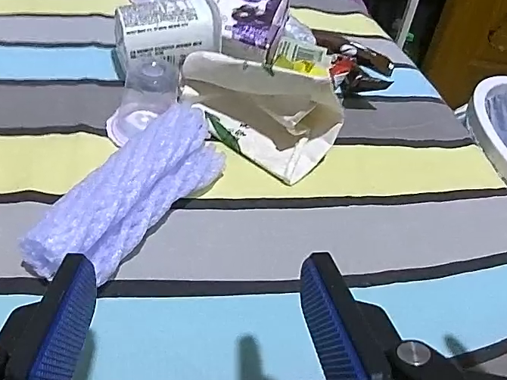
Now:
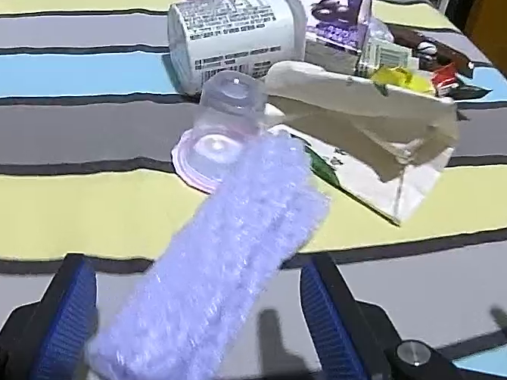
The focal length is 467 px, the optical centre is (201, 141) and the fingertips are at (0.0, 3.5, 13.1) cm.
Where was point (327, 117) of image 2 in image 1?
[234, 97]
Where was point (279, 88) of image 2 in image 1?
[194, 72]
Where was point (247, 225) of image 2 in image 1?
[146, 164]
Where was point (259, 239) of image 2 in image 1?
[156, 178]
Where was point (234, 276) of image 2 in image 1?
[131, 198]
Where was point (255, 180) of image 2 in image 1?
[157, 135]
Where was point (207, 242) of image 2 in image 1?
[113, 177]
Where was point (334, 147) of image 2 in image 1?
[239, 122]
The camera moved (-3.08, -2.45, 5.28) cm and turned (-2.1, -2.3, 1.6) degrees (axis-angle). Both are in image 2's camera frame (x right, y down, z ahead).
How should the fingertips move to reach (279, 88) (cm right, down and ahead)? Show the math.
In image 1: (194, 72)
Lens distortion: small
With the camera's turn undone = (194, 72) rotated by (2.1, 2.3, -1.6) degrees = (211, 54)
Parallax in x = 211 − 279 = -68 px
Pixels from centre = 211 − 201 = 10 px
Depth = (focal length × move right − pixels from centre × move ahead) / parallax = (467 × (-3.08) − 10 × 5.28) / (-68) = (-1438.36 − 52.8) / (-68) = -1491.16 / (-68) = 21.9 cm
Right of the camera = (x − centre x) × depth / focal length = (279 − 201) × 21.9 / 467 = 3.7 cm
Down from the camera = (y − centre y) × depth / focal length = (88 − 141) × 21.9 / 467 = -2.5 cm
From the fingertips = (right, down, depth) − fingertips = (3.7, -2.5, 21.9) − (0.0, 3.5, 13.1) = (3.7, -6.0, 8.8) cm
Between the fingers? no
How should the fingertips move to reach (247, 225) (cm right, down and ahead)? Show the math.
In image 1: (146, 164)
Lens distortion: small
With the camera's turn undone = (146, 164) rotated by (2.1, 2.3, -1.6) degrees = (165, 148)
Parallax in x = 165 − 247 = -82 px
Pixels from centre = 165 − 201 = -36 px
Depth = (focal length × move right − pixels from centre × move ahead) / parallax = (467 × (-3.08) − (-36) × 5.28) / (-82) = (-1438.36 − (-190.08)) / (-82) = -1248.28 / (-82) = 15.2 cm
Right of the camera = (x − centre x) × depth / focal length = (247 − 201) × 15.2 / 467 = 1.5 cm
Down from the camera = (y − centre y) × depth / focal length = (225 − 141) × 15.2 / 467 = 2.7 cm
From the fingertips = (right, down, depth) − fingertips = (1.5, 2.7, 15.2) − (0.0, 3.5, 13.1) = (1.5, -0.8, 2.1) cm
Between the fingers? no
